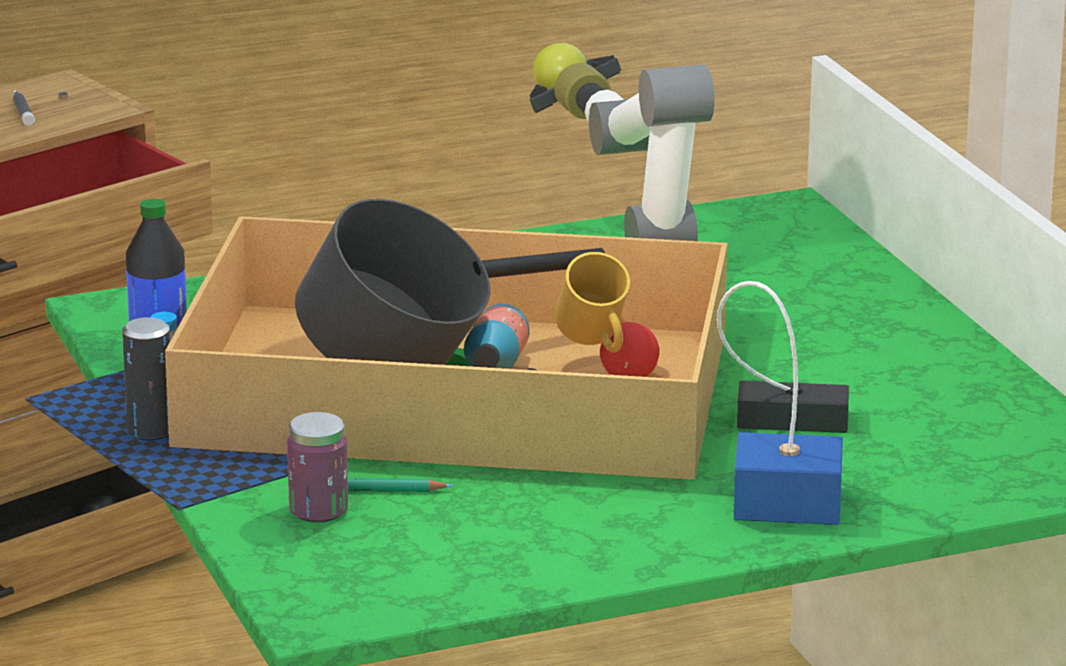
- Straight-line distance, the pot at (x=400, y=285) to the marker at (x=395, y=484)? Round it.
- 0.4 metres
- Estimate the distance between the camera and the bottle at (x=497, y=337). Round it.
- 4.1 metres
